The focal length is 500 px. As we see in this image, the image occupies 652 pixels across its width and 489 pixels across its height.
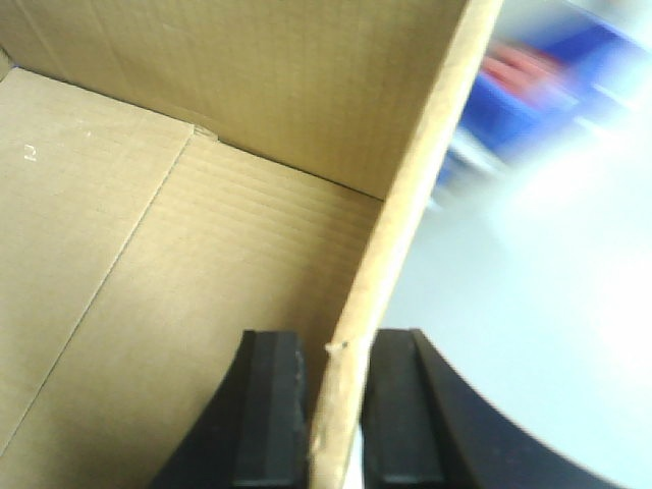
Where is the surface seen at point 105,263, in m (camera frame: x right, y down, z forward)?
(-0.131, 0.022, 0.301)

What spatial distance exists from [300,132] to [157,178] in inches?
4.03

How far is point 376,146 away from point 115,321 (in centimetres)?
17.6

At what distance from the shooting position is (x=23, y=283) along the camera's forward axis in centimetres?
29.6

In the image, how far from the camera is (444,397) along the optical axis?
0.08 metres

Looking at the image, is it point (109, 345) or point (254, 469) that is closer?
point (254, 469)

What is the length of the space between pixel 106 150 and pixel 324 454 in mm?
302

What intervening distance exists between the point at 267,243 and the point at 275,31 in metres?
0.13

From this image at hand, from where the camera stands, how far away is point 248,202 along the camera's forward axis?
0.32m

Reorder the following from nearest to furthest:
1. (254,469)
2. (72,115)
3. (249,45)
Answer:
(254,469), (249,45), (72,115)

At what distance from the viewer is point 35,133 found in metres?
0.34

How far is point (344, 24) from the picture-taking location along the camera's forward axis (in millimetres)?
202

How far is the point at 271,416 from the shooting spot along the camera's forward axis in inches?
3.15

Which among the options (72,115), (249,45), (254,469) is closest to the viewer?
(254,469)

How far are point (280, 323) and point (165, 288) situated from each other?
0.235ft

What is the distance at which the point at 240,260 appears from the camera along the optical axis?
0.983ft

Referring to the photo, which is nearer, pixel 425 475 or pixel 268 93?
pixel 425 475

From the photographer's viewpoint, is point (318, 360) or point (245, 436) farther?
point (318, 360)

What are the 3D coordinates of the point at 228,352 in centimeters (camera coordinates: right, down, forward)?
(-5.3, 6.9, 27.7)

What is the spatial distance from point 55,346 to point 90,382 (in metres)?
0.03

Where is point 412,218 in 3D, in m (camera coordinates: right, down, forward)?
(0.018, -0.002, 0.107)

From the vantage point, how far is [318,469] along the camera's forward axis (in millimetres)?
80

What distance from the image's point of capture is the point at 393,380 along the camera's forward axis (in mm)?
90
